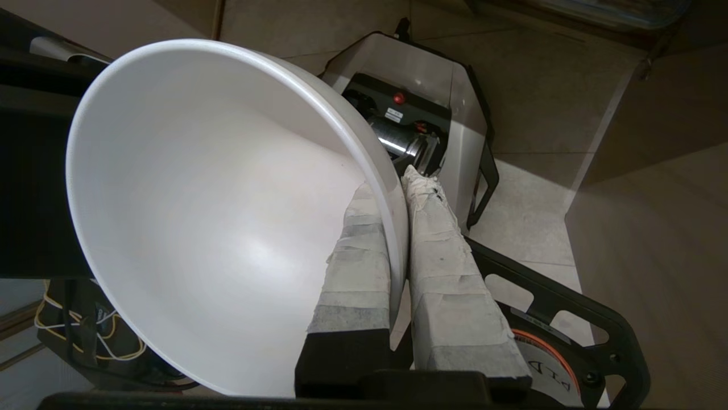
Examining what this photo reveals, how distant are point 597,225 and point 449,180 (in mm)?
309

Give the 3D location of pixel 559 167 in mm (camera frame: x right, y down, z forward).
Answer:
(491, -97, 932)

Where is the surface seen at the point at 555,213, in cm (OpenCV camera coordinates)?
(51.0, 2.0, 98.6)

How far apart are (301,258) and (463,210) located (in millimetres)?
737

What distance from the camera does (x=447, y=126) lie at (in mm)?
815

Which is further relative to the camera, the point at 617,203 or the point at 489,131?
the point at 489,131

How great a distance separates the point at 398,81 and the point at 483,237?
0.55m

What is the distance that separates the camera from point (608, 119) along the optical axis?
83.1 centimetres

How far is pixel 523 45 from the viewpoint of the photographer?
33.03 inches

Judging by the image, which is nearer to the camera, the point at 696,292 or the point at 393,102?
the point at 696,292

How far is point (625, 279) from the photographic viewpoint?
0.49 metres

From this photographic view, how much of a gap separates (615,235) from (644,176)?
99mm

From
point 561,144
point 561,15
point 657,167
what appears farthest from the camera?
point 561,144

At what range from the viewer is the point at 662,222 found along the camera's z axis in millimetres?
442

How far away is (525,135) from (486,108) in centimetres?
18.2

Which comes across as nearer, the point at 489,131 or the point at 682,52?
the point at 682,52

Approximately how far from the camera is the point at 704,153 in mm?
405

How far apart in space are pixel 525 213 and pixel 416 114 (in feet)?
1.46

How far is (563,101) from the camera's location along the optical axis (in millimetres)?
859

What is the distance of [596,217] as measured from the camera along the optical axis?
0.69m

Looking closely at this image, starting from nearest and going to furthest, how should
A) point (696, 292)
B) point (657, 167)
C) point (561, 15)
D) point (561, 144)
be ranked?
point (696, 292), point (657, 167), point (561, 15), point (561, 144)

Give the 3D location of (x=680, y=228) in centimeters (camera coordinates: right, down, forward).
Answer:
(34.7, 2.5, 40.2)

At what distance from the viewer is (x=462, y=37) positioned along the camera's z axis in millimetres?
883
